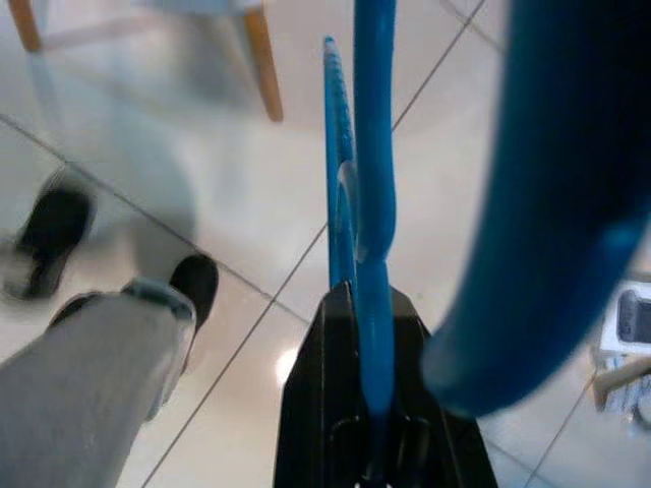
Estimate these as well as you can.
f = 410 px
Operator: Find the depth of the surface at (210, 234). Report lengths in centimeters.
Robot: Roughly 60.5 cm from the viewpoint.
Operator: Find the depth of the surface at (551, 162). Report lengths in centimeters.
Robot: Close to 6.4 cm.
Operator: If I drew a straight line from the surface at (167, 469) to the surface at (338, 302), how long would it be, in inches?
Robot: Somewhere around 25.6 in.
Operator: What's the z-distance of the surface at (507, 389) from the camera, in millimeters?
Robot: It's 68 mm away.
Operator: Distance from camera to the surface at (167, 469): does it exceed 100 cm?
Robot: No
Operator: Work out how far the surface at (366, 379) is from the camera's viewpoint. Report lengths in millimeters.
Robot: Depth: 68 mm.
